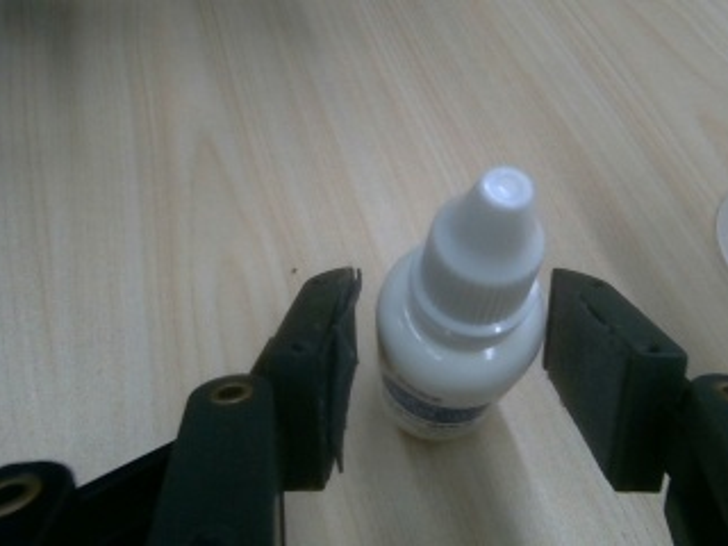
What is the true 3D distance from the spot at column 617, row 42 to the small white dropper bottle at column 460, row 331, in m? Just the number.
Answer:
0.190
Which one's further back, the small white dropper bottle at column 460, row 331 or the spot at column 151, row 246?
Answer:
spot at column 151, row 246
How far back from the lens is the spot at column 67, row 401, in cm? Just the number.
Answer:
13.3
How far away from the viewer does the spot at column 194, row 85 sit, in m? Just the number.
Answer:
0.186
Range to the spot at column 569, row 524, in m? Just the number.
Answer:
0.115
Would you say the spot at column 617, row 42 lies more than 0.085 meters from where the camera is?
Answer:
Yes
